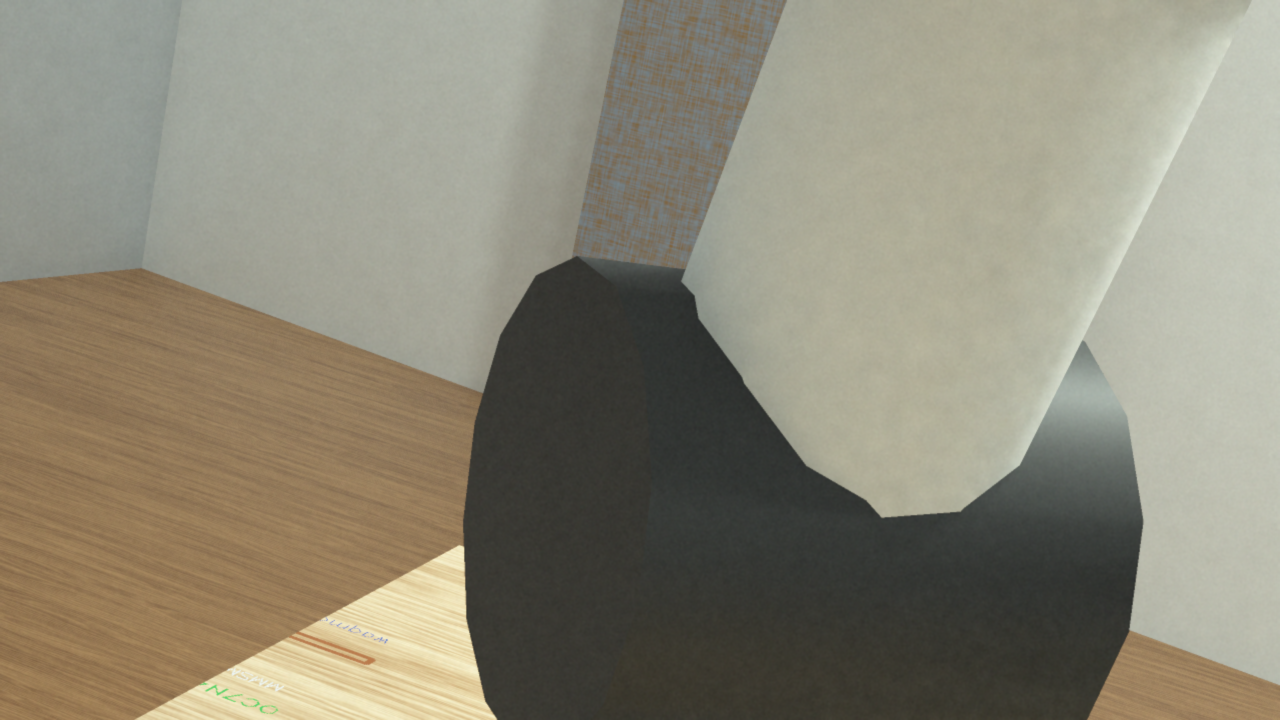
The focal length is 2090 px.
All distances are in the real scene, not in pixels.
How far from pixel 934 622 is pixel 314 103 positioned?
4.11 meters

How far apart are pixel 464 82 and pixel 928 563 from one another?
3872 millimetres

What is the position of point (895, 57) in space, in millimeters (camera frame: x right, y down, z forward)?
(43, -51, 351)

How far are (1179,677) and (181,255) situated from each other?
2361mm

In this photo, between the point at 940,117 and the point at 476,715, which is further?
the point at 476,715

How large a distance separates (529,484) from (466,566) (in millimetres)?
39

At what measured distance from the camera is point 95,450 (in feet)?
11.26

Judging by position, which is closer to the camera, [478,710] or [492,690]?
[492,690]

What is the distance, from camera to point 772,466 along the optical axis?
0.38 meters

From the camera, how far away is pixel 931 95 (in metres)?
0.35

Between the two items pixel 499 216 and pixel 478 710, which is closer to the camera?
pixel 478 710

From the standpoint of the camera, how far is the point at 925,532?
1.292 feet

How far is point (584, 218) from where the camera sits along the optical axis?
3781 millimetres

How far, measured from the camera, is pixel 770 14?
360.0 cm

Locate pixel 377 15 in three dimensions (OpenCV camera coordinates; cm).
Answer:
(-53.9, -70.7, 428.8)

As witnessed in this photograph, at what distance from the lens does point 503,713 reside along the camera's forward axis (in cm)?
42.7

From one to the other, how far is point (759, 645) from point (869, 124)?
9.9 cm

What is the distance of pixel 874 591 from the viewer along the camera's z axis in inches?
15.38

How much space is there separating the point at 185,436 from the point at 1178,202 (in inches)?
68.33

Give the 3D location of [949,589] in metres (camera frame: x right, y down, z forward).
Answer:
(0.059, 0.044, 0.397)

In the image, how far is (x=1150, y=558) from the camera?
3600mm

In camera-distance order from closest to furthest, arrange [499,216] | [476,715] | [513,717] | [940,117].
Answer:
[940,117]
[513,717]
[476,715]
[499,216]

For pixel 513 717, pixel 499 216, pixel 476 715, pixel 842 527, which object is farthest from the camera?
pixel 499 216
